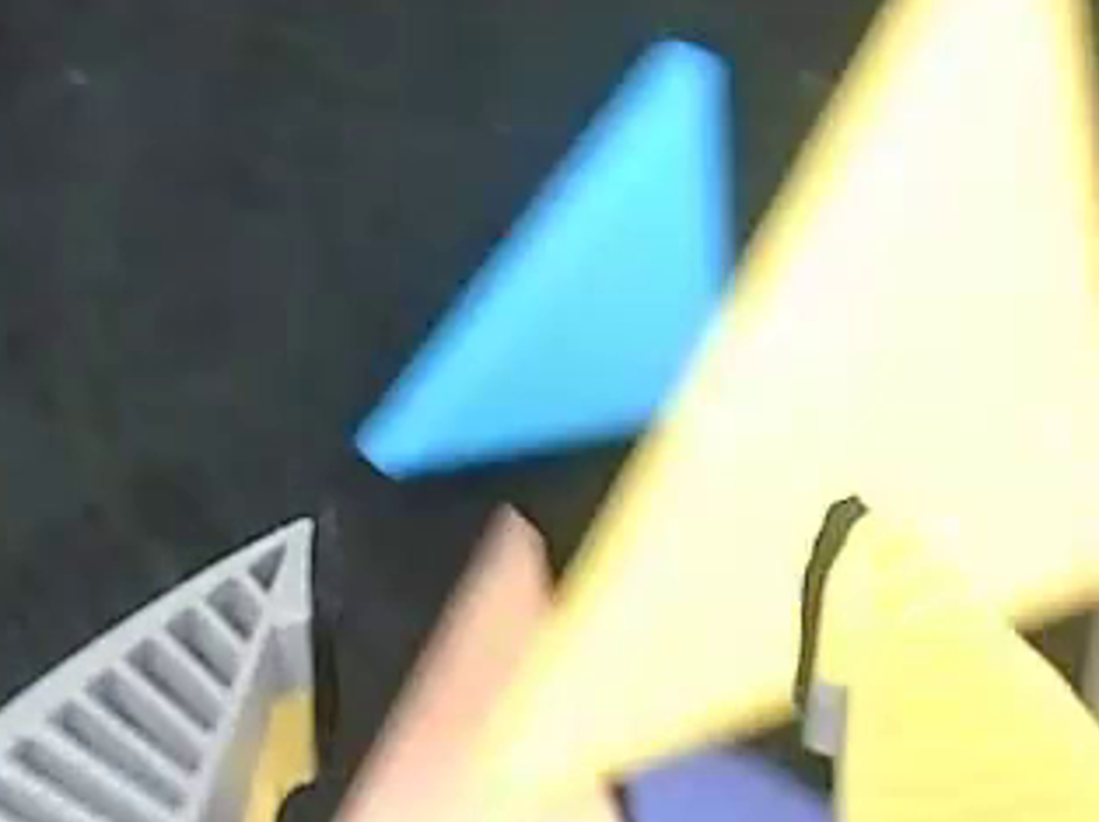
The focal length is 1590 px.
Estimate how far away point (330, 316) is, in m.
0.15
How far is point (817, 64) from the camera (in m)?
0.15
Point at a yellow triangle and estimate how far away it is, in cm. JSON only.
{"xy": [918, 348], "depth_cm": 14.8}
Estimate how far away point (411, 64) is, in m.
0.14
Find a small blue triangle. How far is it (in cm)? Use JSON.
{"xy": [568, 334], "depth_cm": 14.8}
